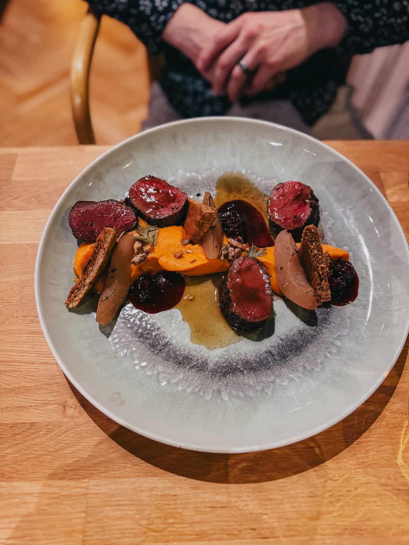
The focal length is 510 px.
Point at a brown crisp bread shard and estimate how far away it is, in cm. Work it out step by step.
Location: (92, 266)
Endpoints: (71, 308), (113, 229)
Size in pixels = sqrt((113 - 71)**2 + (308 - 229)**2) = 89 px
Physical size ~ 6.3 cm
Depth = focal length * physical size / size in pixels = 510 * 6.3 / 89 = 36.1 cm
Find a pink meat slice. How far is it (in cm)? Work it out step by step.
Location: (246, 294)
Endpoints: (245, 330), (247, 257)
Size in pixels = sqrt((247 - 245)**2 + (330 - 257)**2) = 73 px
Physical size ~ 5.3 cm
Depth = focal length * physical size / size in pixels = 510 * 5.3 / 73 = 37.0 cm
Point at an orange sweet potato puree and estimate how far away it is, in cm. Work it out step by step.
Location: (187, 259)
Endpoints: (76, 257), (346, 259)
Size in pixels = sqrt((346 - 76)**2 + (259 - 257)**2) = 270 px
Physical size ~ 20.1 cm
Depth = focal length * physical size / size in pixels = 510 * 20.1 / 270 = 38.0 cm
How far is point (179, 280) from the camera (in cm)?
38.1
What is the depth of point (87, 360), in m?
0.34
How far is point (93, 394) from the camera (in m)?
0.32
